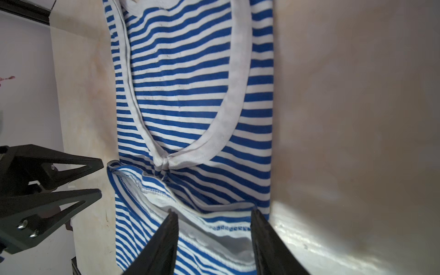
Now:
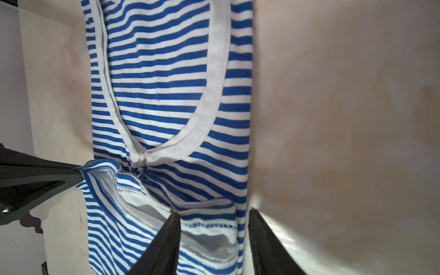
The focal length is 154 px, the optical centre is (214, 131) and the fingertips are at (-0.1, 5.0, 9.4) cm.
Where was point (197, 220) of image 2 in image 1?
[221, 223]
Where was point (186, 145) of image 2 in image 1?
[208, 150]
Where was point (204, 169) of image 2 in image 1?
[226, 173]
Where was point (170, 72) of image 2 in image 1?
[191, 80]
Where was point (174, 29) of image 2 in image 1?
[194, 38]
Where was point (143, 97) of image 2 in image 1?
[164, 104]
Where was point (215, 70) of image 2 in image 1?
[237, 78]
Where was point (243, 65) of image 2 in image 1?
[264, 72]
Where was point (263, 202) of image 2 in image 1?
[287, 207]
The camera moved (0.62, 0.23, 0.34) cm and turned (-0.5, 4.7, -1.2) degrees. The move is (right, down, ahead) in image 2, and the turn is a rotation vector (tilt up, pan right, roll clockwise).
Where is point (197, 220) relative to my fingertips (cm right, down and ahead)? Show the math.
In image 1: (221, 223)
Lens distortion: small
Without the rotation = (221, 223) rotated by (0.5, -4.7, 1.2) degrees = (206, 221)
Shift in x = 206 - 197 = 9 px, too small to triangulate
Estimated depth: about 10.3 cm
Right of the camera: about -1.1 cm
Down from the camera: about 5.6 cm
Offset = (right, down, depth) - fingertips = (-1.1, 5.6, 10.3) - (-0.1, 5.0, 9.4) = (-1.0, 0.6, 0.9) cm
Would the fingertips close on that exact spot? maybe
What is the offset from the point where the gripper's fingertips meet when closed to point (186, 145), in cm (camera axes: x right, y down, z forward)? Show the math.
In image 1: (208, 150)
Lens distortion: small
Without the rotation = (208, 150) rotated by (0.5, -4.7, 1.2) degrees = (195, 148)
Shift in x = 195 - 186 = 9 px, too small to triangulate
Estimated depth: about 12.1 cm
Right of the camera = (x - centre x) * depth / focal length = (186 - 214) * 12.1 / 154 = -2.2 cm
Down from the camera = (y - centre y) * depth / focal length = (145 - 131) * 12.1 / 154 = 1.1 cm
Offset = (right, down, depth) - fingertips = (-2.2, 1.1, 12.1) - (-0.1, 5.0, 9.4) = (-2.1, -3.9, 2.7) cm
Would the fingertips close on that exact spot? no
